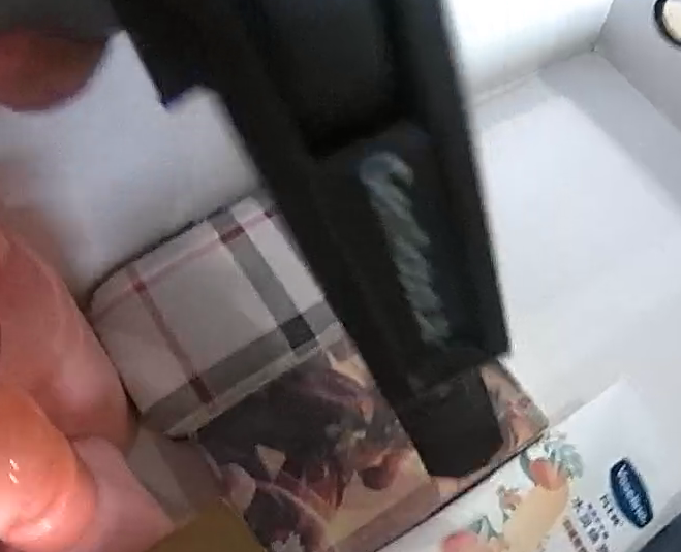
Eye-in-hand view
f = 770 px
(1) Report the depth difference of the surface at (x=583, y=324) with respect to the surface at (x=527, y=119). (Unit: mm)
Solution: -50 mm.
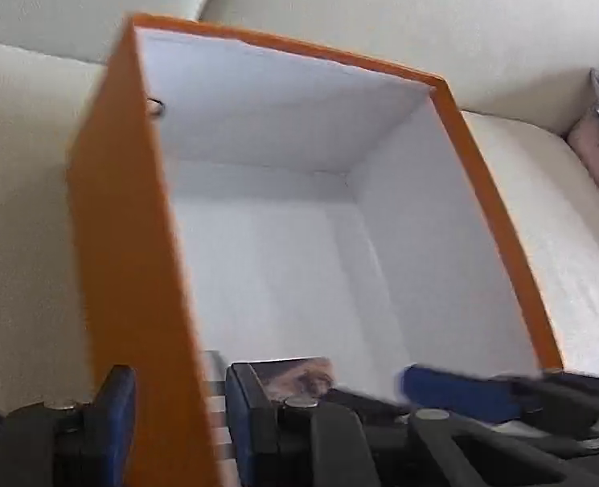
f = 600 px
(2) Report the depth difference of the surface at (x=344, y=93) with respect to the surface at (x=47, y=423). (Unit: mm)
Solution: 272 mm.
